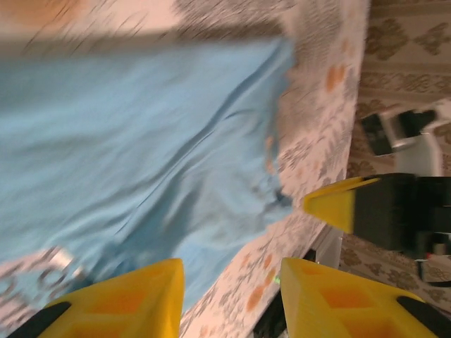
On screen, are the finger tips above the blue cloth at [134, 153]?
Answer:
No.
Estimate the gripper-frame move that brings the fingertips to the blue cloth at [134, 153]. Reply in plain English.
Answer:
The fingertips need to go 0.06 m to the left, 0.01 m up and 0.08 m forward.
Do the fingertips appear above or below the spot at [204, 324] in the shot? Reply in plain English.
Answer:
In the shot, the fingertips are above the spot at [204, 324].
